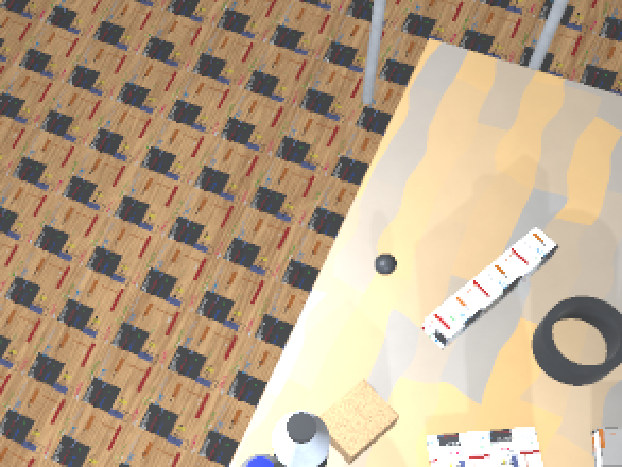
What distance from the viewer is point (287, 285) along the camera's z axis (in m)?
2.168

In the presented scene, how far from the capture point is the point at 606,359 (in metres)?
1.106

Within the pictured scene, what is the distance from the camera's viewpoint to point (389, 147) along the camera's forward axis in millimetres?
1241

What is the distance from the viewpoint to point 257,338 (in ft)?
6.908

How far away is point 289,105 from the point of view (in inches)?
94.35
